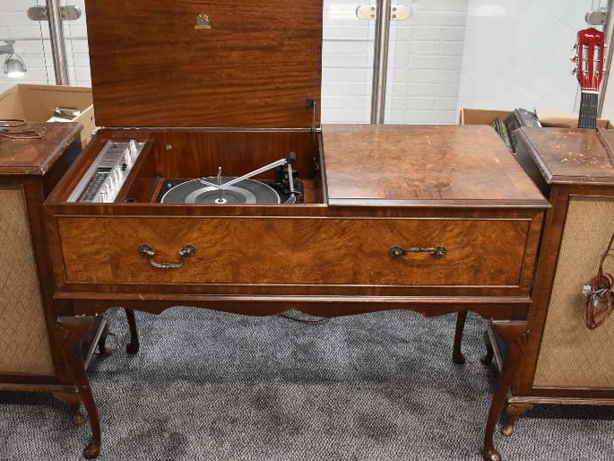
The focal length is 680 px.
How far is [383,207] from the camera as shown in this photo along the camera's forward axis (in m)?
1.41

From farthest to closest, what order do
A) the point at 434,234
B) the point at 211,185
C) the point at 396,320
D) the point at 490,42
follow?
the point at 490,42 > the point at 396,320 > the point at 211,185 > the point at 434,234

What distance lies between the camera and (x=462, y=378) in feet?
6.78

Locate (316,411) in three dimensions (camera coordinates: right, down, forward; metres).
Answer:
(0.03, 0.51, 1.93)

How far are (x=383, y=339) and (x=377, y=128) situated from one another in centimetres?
77

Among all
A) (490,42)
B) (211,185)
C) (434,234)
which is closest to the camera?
(434,234)

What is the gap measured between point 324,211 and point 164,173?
63 centimetres

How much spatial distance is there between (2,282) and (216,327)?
794 millimetres

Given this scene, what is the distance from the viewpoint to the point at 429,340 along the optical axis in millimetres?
2228

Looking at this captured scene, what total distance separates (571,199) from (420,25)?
1.92 m

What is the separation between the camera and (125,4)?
67.2 inches

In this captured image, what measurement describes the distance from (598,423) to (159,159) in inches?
55.2

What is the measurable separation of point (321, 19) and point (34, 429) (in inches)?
52.3

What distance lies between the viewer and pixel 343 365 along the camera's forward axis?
2.11 metres

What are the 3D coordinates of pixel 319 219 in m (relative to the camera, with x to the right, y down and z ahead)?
(0.03, -0.02, 1.43)

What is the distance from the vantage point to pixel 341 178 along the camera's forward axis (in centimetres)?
150

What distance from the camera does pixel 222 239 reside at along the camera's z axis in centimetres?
145

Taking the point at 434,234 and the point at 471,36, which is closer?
the point at 434,234

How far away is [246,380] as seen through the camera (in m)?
2.04

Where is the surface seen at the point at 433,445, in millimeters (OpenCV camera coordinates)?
(333, 566, 1816)

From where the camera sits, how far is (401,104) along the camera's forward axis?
11.4 ft

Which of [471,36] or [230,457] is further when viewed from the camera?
[471,36]

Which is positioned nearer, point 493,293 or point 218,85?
point 493,293
